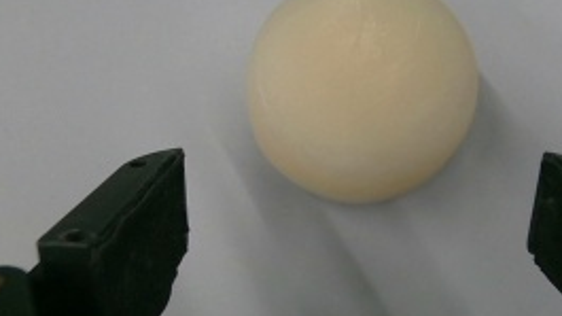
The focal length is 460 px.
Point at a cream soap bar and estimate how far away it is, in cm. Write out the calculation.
Pixel: (363, 85)
Opposite edges: (249, 88), (478, 88)
Apparent span = 478 - 249 = 229 px
Physical span: about 6.4 cm
Depth = focal length * physical span / apparent span = 460 * 6.4 / 229 = 12.9 cm
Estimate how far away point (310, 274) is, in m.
0.143
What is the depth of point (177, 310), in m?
0.143
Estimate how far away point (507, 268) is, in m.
0.139
